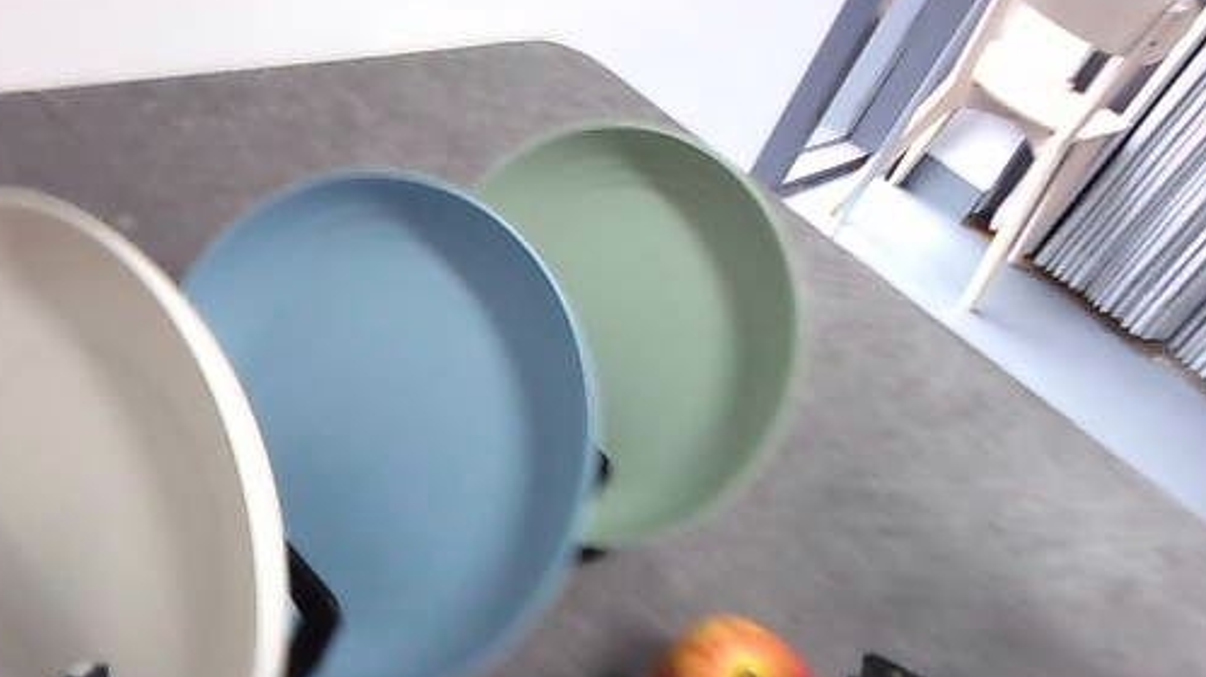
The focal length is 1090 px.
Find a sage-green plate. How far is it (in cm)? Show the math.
Position in the image: (663, 245)
Edge pixels: (604, 126), (720, 502)
Apparent size = sqrt((720 - 604)^2 + (502 - 126)^2) = 393 px
Actual size ≈ 19.2 cm
Depth = focal length * actual size / apparent size = 1090 * 19.2 / 393 = 53.3 cm
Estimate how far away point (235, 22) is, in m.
0.78
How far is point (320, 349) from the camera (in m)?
0.46
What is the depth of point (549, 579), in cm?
38.5
